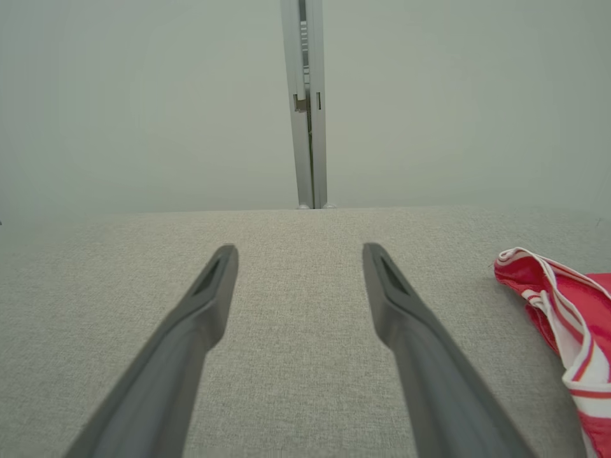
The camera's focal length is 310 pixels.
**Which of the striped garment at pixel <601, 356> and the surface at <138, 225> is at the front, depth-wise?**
the striped garment at pixel <601, 356>

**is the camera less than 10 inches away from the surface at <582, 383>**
yes

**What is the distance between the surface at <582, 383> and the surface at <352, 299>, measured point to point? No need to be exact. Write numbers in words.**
six inches

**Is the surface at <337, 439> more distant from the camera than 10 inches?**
no

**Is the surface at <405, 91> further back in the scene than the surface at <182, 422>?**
yes

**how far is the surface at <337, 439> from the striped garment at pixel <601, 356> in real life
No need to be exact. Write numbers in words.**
seven inches

